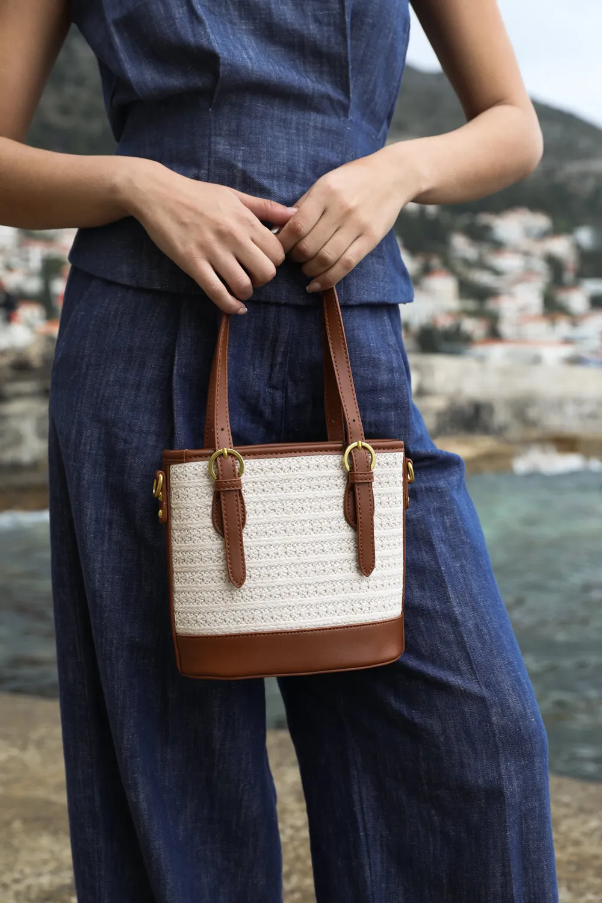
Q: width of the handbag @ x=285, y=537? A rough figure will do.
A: 0.2 m
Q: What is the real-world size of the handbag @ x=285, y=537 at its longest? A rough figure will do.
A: 0.3 m
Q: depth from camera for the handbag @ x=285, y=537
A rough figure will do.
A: 1.2 m
